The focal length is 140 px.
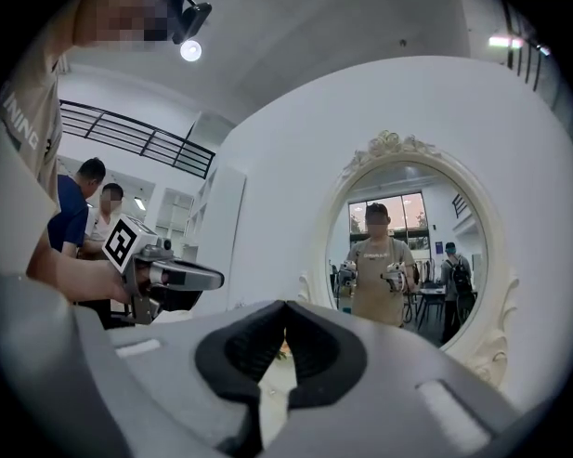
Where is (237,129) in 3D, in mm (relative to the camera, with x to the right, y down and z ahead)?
(-884, -1800, 2155)

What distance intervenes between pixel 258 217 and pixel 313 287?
555 millimetres

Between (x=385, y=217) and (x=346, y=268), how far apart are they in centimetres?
20.3

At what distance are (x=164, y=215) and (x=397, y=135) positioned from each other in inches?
174.08

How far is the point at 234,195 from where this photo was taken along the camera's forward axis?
1.068 metres

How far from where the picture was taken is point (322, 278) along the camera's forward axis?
1.431 feet

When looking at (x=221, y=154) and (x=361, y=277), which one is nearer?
(x=361, y=277)

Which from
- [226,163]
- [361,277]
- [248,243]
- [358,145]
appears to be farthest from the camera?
[226,163]

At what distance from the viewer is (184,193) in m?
2.493

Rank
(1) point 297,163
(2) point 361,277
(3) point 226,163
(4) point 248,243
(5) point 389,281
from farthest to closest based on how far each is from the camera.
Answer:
(3) point 226,163 > (4) point 248,243 > (1) point 297,163 > (2) point 361,277 > (5) point 389,281

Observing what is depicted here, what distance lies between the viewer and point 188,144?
2736 mm

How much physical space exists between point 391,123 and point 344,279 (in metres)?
0.599

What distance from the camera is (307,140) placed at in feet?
2.281

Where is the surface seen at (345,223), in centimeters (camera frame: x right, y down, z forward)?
(20.0, -1.9, 45.9)

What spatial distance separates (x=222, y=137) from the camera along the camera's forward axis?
3527 millimetres

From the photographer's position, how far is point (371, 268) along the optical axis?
14.95 inches

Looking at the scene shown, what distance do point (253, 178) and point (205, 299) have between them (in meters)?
0.952

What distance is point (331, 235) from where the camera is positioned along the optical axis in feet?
1.557

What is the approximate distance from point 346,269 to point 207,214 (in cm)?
92.4

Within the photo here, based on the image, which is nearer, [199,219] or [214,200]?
[214,200]

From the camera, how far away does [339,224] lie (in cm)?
46.9

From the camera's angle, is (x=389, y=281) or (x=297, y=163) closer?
(x=389, y=281)

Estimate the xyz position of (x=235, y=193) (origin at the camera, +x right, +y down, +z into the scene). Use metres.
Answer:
(-0.410, -0.285, 1.073)
